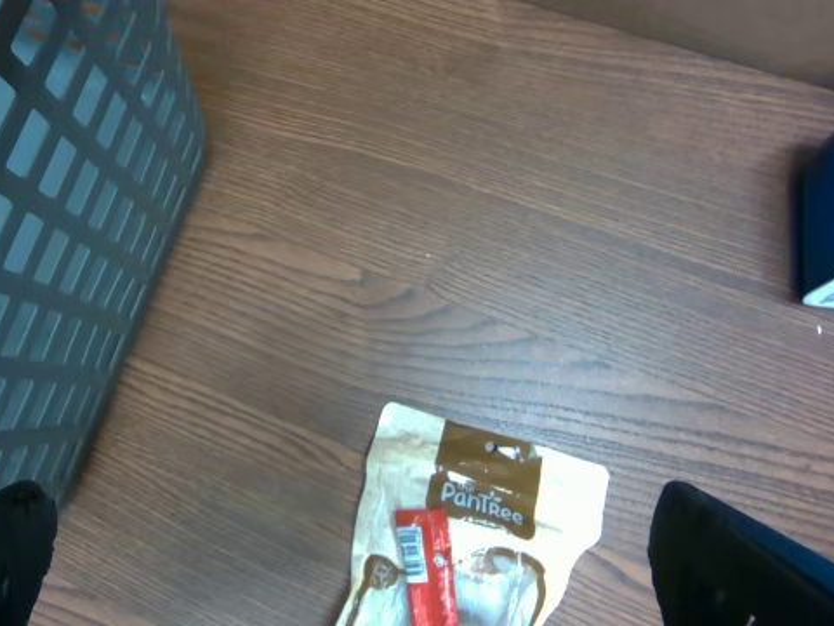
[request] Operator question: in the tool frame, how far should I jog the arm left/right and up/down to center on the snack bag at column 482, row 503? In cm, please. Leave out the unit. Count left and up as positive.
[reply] (-9.0, -19.7)
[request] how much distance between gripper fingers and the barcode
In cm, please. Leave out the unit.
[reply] 28.7
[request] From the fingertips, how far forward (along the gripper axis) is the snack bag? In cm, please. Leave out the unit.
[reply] 20.2
